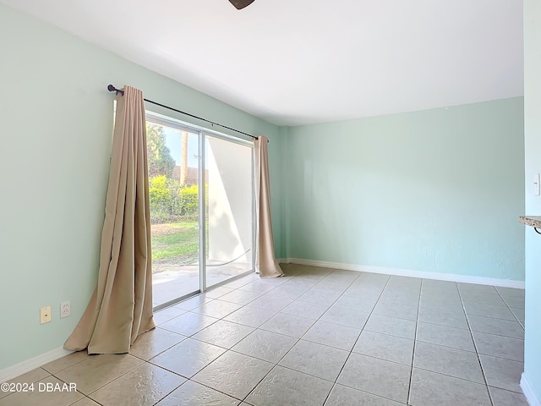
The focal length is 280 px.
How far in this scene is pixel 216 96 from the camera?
3545 mm

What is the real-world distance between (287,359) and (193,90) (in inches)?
117

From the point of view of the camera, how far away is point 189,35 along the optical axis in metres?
2.18

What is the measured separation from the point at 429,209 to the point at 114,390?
4.20 metres

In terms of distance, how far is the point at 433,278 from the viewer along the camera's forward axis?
159 inches

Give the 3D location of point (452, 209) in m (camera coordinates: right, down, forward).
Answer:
(2.60, 0.09, 3.93)

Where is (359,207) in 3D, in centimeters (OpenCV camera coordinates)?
(146, 8, 452)

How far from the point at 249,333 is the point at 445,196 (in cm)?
335

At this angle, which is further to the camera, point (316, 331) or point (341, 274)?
point (341, 274)

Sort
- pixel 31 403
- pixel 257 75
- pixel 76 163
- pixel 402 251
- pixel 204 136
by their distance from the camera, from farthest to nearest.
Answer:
1. pixel 402 251
2. pixel 204 136
3. pixel 257 75
4. pixel 76 163
5. pixel 31 403

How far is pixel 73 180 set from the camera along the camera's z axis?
216 centimetres

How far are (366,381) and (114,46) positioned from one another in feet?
10.5

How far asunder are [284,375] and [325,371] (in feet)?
0.92

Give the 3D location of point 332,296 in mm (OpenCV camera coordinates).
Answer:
(755, 1135, 3354)

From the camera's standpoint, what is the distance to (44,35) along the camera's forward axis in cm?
201

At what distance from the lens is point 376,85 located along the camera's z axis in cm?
319

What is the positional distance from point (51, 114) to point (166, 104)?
3.58 ft

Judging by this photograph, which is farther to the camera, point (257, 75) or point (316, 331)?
point (257, 75)

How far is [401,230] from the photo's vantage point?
4227mm

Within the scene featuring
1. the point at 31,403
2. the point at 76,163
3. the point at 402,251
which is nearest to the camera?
the point at 31,403

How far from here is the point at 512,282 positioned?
3.62 metres

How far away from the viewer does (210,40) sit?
2252 millimetres
